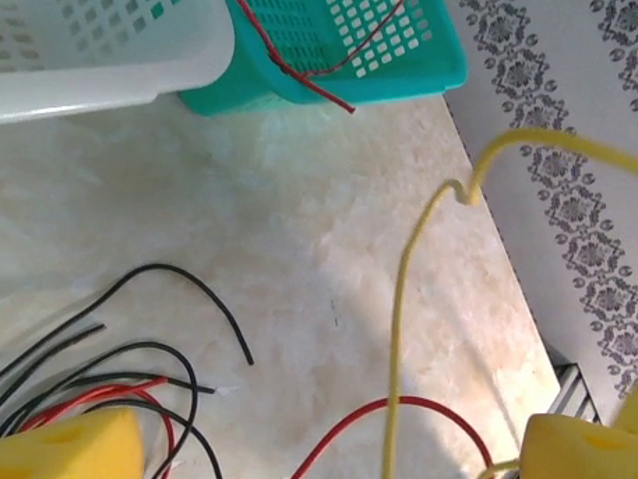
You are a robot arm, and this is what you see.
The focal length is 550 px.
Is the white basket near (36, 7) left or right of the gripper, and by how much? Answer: left: 16.7 cm
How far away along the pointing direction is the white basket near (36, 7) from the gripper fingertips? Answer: 26.2 cm
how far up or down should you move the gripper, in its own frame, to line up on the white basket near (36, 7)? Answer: up: 5.5 cm
